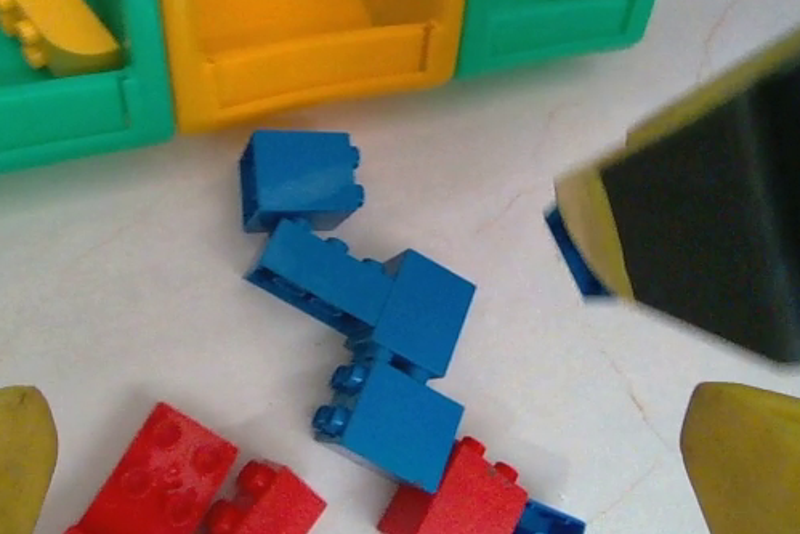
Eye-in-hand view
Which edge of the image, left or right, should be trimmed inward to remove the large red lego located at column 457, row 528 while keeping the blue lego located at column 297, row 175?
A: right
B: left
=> A
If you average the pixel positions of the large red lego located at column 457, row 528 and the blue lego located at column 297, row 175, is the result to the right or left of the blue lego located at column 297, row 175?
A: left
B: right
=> B
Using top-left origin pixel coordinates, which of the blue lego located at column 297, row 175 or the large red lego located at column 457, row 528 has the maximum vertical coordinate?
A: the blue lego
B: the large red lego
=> B
